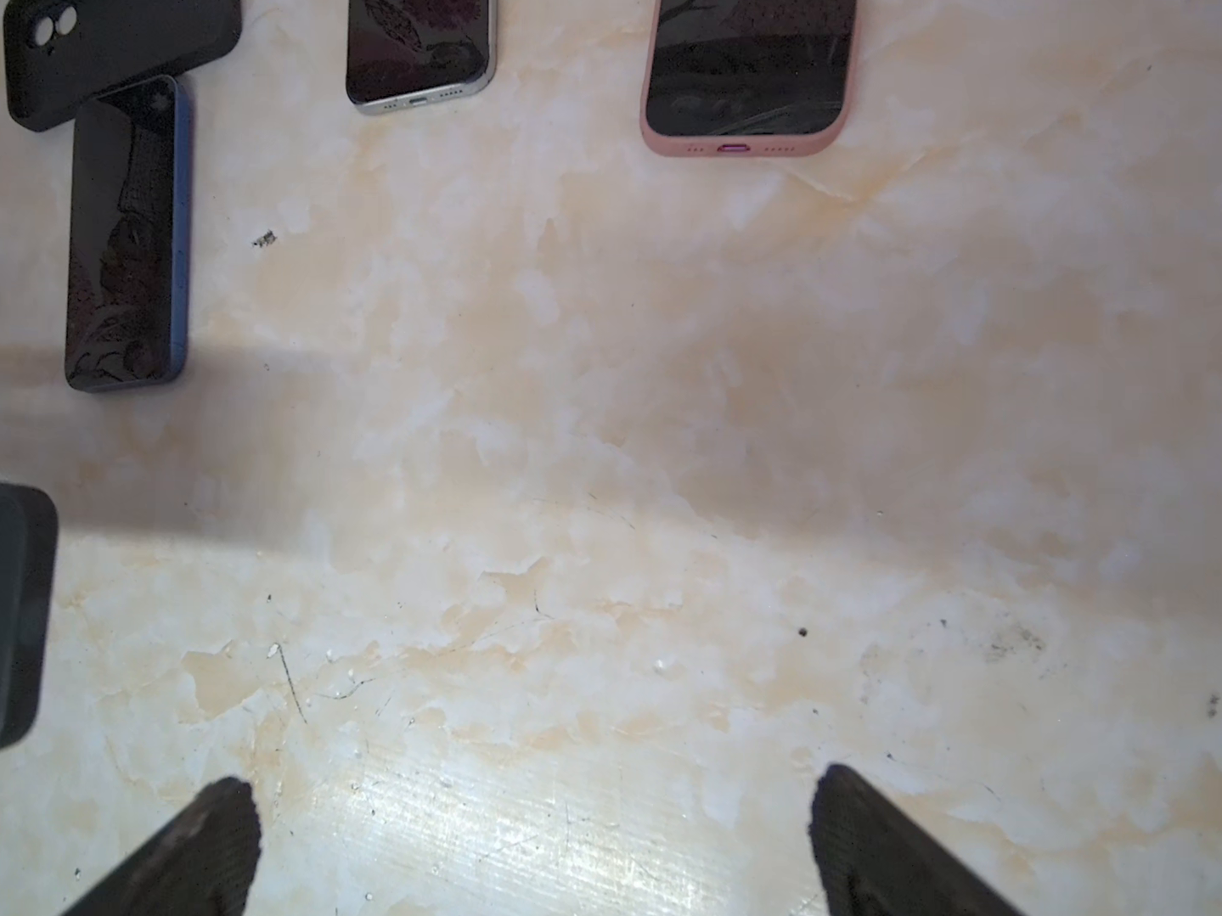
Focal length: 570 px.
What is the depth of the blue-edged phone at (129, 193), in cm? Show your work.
Physical span ≈ 15.0 cm
Opposite edges: (124, 387), (133, 84)
Span in the image = √((133 - 124)² + (387 - 84)²) = 303 px
Distance from the camera = focal length · physical span / span in the image = 570 · 15.0 / 303 = 28.2 cm
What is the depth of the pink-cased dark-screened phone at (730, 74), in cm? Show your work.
Physical span ≈ 7.3 cm
Opposite edges: (646, 74), (853, 74)
Span in the image = 853 - 646 = 207 px
Distance from the camera = focal length · physical span / span in the image = 570 · 7.3 / 207 = 20.1 cm
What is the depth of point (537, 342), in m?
0.232
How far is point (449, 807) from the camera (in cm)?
22.2
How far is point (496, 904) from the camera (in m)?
0.214
